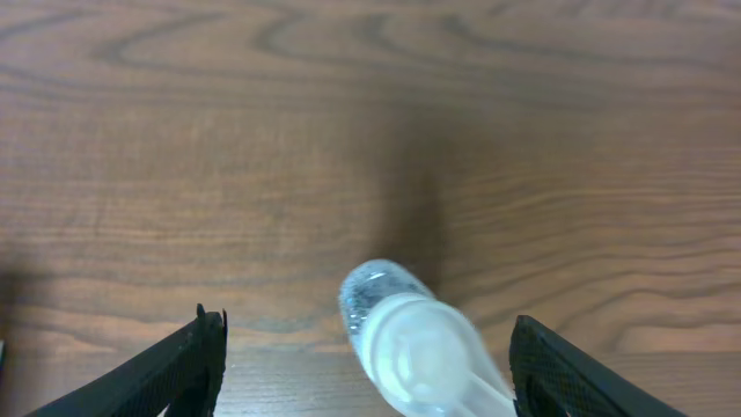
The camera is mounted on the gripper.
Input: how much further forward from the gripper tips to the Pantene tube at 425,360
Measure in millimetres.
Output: ~28 millimetres.
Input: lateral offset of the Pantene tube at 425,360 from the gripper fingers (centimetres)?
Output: Right 2.1 centimetres.
